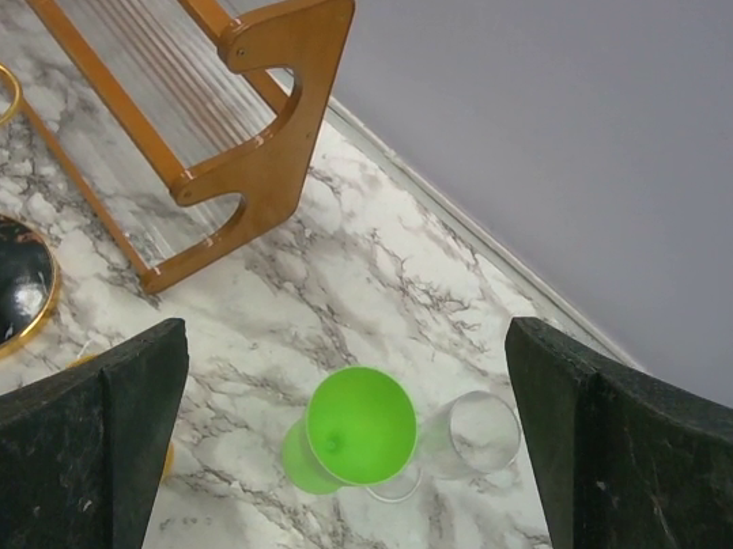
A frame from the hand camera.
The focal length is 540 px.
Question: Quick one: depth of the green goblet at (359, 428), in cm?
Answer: 45.8

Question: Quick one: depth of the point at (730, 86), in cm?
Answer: 42.2

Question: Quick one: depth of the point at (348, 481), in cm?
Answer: 36.6

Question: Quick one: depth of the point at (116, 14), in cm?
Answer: 69.4

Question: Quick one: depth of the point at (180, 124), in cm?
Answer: 64.6

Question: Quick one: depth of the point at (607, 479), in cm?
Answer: 9.1

